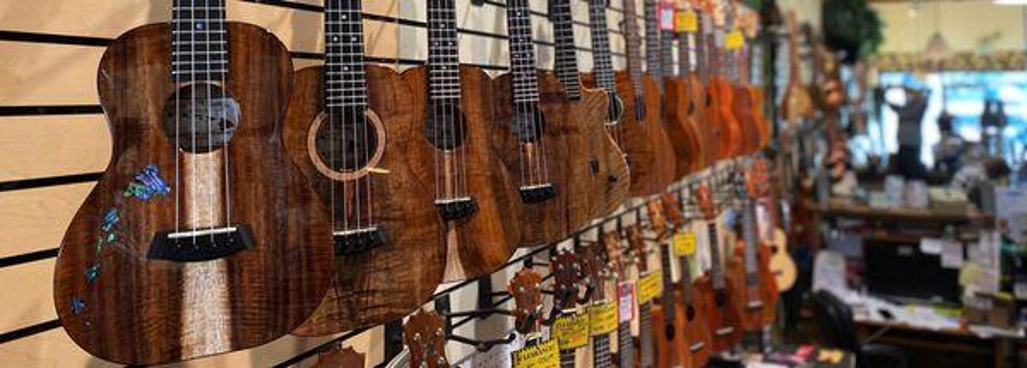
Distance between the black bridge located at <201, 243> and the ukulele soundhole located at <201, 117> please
Roughly 10.3 centimetres in a straight line.
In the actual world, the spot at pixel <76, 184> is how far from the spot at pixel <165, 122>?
Roughly 14.4 centimetres.
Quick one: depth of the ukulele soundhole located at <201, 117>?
It's roughly 83.3 centimetres from the lens.
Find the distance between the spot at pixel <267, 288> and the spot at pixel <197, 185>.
Somewhere around 10.1 centimetres.
